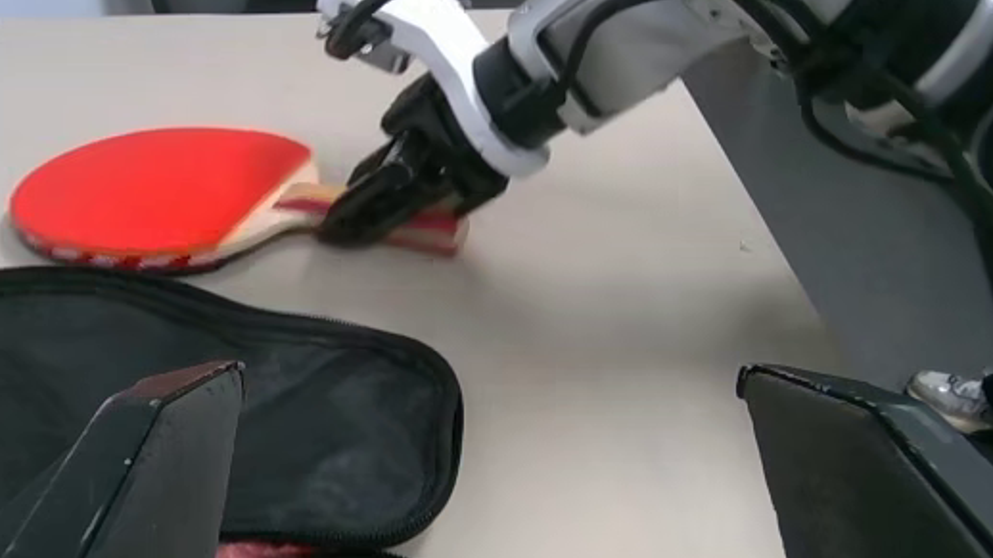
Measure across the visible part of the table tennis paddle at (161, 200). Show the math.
Physical size ≈ 18.3 cm
Edges: (12, 200), (332, 200)
Apparent size = 332 - 12 = 320 px
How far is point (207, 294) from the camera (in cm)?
33.9
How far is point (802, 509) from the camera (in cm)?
8.9
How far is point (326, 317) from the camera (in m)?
0.324
